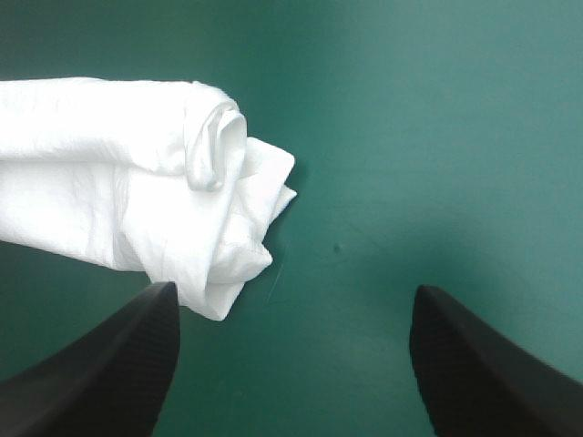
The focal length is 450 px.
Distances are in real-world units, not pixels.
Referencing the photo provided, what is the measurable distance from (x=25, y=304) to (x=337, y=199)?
0.789 ft

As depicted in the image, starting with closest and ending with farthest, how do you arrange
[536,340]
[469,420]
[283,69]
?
[469,420], [536,340], [283,69]

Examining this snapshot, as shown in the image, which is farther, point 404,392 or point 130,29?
point 130,29

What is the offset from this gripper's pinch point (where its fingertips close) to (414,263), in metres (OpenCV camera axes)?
(0.067, 0.004, 0.127)

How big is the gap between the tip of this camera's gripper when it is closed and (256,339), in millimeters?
162

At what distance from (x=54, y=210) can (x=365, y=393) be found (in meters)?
0.239

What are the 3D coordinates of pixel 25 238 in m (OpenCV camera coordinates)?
(-0.189, 0.030, 0.325)

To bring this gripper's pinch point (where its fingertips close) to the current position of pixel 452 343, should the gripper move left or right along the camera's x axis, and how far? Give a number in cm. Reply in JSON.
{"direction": "right", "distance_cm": 3.3}

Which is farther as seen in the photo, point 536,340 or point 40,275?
point 40,275

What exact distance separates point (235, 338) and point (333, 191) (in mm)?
109

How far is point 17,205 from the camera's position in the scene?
0.326 meters

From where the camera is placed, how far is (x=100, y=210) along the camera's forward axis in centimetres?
31.0

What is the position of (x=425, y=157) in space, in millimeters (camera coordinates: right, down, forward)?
(76, -23, 252)

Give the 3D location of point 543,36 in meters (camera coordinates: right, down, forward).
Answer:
(0.133, -0.085, 0.239)

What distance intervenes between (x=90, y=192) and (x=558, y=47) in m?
0.298

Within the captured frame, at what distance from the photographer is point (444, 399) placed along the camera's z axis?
0.099 metres

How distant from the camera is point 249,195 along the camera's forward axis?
0.805 feet

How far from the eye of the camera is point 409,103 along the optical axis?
25.8 centimetres

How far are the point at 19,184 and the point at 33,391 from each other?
0.298 metres

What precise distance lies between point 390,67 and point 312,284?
0.442ft

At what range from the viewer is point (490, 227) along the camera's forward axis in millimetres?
239

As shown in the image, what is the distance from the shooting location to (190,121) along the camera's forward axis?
0.748ft

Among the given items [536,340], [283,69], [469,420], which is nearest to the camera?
[469,420]

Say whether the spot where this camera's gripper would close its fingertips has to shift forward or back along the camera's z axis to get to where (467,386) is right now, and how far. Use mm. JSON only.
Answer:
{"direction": "back", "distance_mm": 34}

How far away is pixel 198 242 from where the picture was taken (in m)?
0.247

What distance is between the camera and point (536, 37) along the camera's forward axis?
240mm
